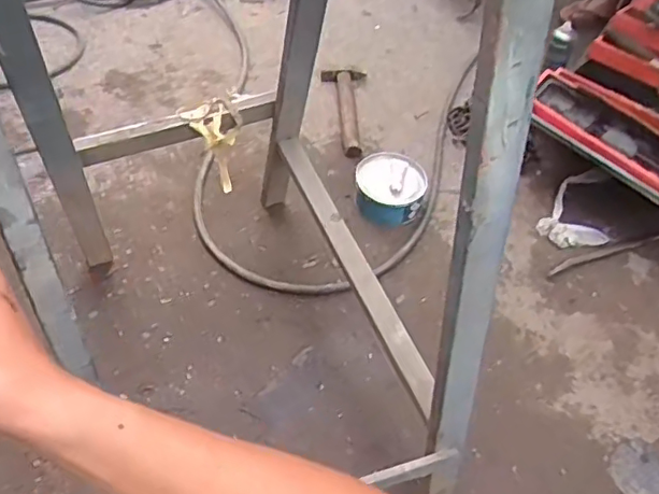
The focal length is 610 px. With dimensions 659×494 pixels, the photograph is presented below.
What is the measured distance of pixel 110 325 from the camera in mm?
1137

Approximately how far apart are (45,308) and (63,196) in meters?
0.606

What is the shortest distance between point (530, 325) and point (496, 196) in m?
0.670

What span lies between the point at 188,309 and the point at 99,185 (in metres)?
0.402

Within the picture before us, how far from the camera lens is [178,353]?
3.609ft

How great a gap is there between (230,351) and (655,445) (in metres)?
0.752

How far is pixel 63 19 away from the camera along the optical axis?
173.9 cm

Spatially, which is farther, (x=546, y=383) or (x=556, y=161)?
(x=556, y=161)

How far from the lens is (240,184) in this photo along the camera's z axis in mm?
1328

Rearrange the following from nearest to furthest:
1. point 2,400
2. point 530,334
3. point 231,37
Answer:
point 2,400
point 530,334
point 231,37

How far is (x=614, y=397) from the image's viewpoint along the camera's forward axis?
43.03 inches

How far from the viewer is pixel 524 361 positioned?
112.9 cm

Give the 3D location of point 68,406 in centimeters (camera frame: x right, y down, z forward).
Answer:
(-13.4, 8.2, 31.5)

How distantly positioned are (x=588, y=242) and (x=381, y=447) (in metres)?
0.642

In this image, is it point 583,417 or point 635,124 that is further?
point 635,124

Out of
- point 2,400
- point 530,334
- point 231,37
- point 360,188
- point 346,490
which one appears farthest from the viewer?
point 231,37

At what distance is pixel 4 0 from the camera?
0.676 m

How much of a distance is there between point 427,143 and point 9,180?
1.157m

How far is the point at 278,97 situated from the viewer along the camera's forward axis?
1016 mm

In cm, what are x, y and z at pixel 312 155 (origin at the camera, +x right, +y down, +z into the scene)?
(-4.0, -21.4, 144.3)

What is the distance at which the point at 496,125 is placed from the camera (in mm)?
520

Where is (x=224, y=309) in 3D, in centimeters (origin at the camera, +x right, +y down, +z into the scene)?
(-19.9, 11.8, 116.2)

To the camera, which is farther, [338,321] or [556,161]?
[556,161]
